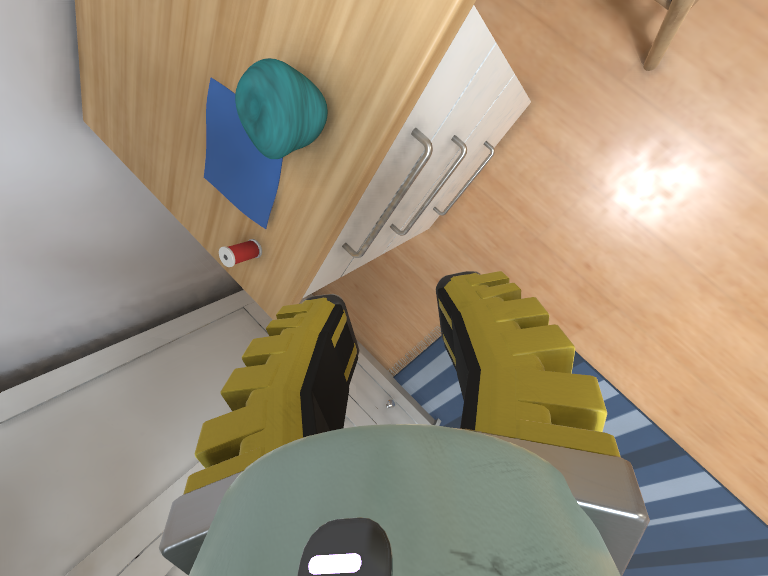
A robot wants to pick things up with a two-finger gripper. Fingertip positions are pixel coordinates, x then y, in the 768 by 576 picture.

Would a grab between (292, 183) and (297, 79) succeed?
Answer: No

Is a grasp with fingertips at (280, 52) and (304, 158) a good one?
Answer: Yes

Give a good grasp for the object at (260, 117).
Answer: [[283, 54], [285, 163]]

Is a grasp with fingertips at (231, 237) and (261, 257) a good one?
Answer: Yes

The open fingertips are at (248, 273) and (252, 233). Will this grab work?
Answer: Yes

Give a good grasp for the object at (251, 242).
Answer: [[239, 234], [252, 267]]

